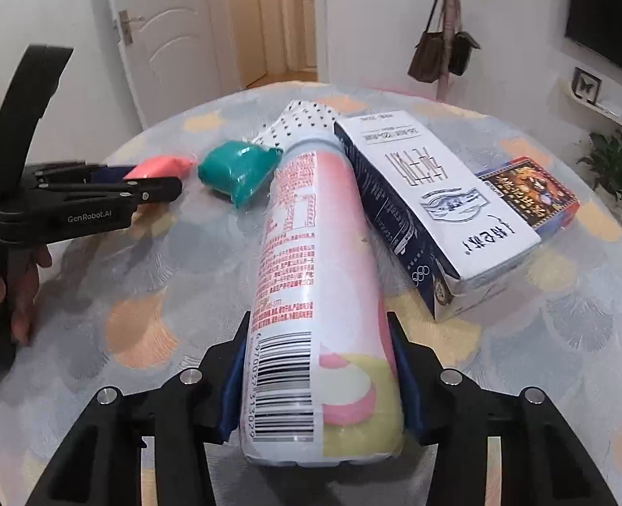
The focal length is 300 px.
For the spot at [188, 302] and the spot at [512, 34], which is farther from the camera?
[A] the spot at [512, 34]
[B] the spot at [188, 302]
[A]
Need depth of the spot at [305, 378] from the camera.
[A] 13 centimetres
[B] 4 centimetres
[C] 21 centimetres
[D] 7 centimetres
[D]
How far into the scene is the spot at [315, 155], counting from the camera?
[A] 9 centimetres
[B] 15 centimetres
[B]
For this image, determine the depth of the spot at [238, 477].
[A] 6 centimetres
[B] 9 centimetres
[B]
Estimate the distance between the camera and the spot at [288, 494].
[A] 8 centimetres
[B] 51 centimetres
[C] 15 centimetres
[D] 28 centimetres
[A]
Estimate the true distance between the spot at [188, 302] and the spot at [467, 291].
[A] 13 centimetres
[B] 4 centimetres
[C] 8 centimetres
[A]
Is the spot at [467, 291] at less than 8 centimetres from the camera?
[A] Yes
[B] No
[B]
